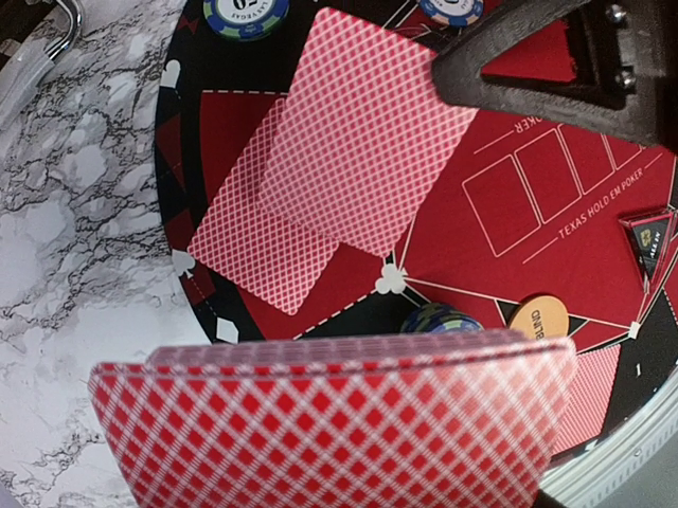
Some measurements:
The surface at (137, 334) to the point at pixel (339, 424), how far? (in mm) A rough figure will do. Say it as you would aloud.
one hundred seventy-eight millimetres
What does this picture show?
A dark gripper holds a red-and-white patterned playing card above a red and black poker mat with chips and other cards on it.
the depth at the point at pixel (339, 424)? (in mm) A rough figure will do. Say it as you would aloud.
thirty-seven millimetres
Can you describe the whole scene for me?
A round red and black Texas Hold'em poker mat lies on a surface with a white and grey marble pattern. Cards with red-and-white patterned backs, poker chips and a blind button are on or above the mat. A dark gripper reaches in from the upper right, and a large red-and-white checked object fills the bottom of the view.
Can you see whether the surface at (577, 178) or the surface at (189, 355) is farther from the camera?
the surface at (577, 178)
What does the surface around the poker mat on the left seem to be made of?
Marble, or a marble-look material
